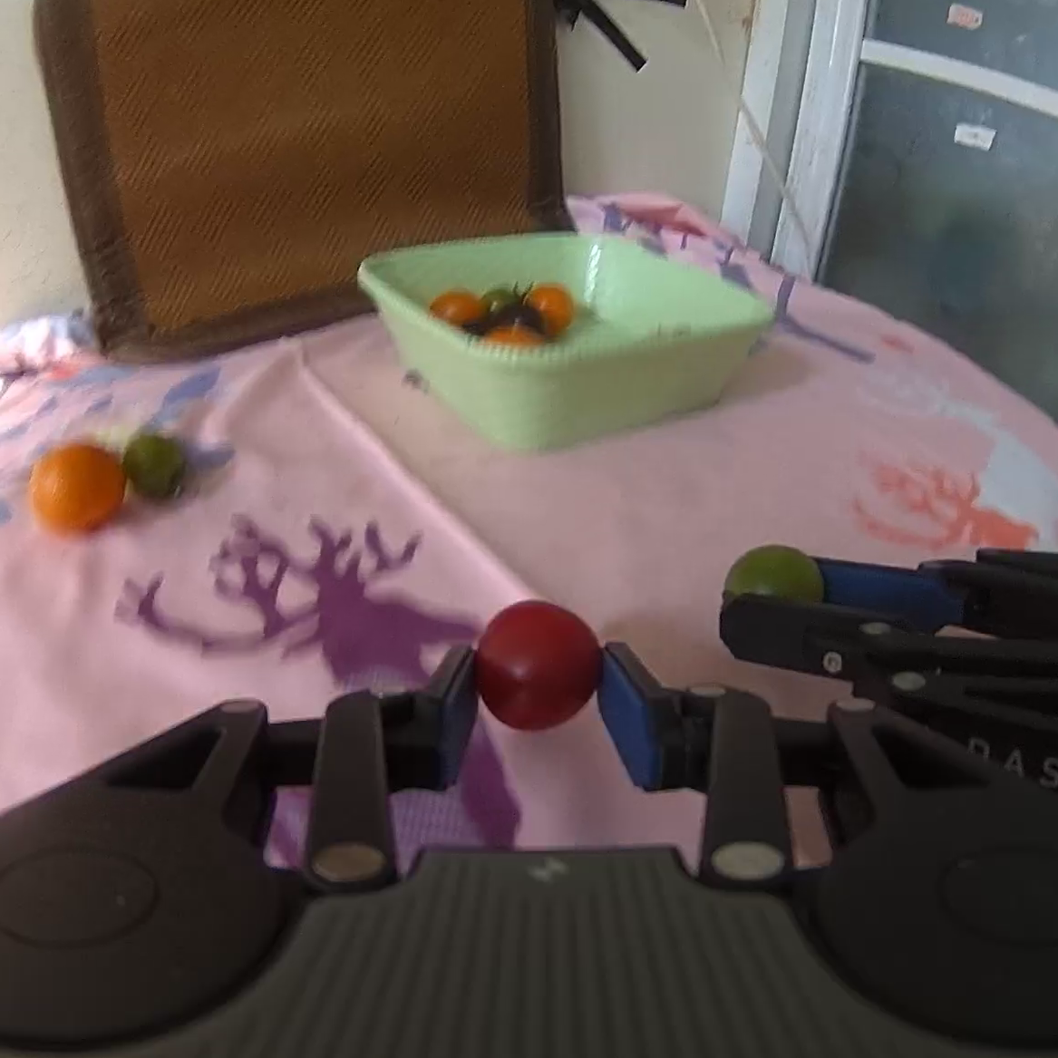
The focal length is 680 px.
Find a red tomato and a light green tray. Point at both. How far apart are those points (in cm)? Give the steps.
Red tomato: at (538, 663), depth ≈ 14.0 cm
Light green tray: at (659, 339), depth ≈ 26.4 cm
Difference across the image ≈ 11.0 cm
Depth difference = 26.4 - 14.0 = 12.4 cm
Distance = √(difference across the image² + depth difference²) = √(11.0² + 12.4²) = 16.6 cm
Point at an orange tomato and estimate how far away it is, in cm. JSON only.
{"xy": [554, 303], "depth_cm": 37.5}
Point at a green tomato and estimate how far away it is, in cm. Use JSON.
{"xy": [785, 573], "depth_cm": 18.3}
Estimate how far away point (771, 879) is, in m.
0.055
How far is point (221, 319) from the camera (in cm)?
38.2
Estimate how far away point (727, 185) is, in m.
0.679
